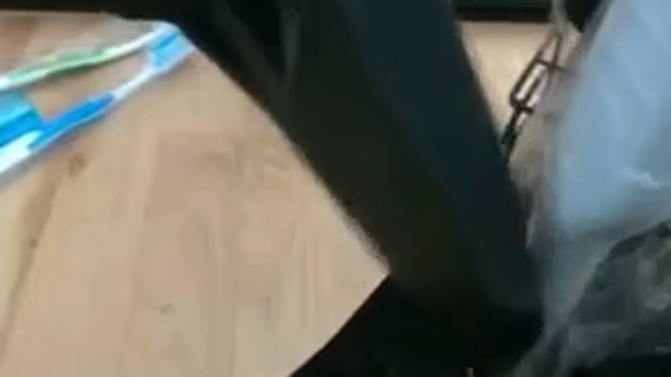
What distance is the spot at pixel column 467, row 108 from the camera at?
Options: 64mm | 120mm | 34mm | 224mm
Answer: 64mm
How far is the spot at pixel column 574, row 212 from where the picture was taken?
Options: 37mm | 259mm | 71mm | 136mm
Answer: 71mm
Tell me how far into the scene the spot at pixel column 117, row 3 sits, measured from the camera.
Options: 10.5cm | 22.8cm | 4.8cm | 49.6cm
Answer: 10.5cm
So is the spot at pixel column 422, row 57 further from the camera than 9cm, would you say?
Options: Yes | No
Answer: No
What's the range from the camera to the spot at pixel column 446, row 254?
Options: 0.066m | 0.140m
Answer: 0.066m
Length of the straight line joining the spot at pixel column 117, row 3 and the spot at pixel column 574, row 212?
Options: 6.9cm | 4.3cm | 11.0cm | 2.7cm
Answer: 6.9cm
